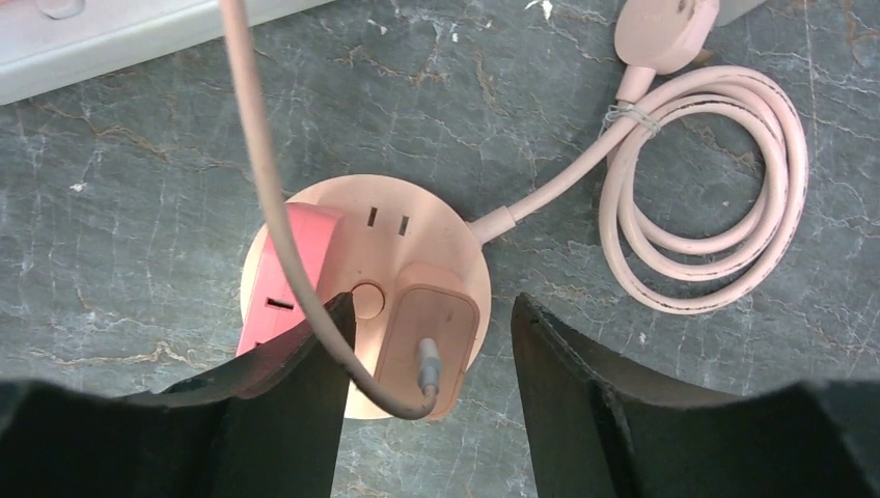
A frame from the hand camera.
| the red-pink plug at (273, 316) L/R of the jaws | Left |
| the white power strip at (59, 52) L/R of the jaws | Left |
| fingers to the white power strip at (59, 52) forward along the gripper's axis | 7.9 cm |
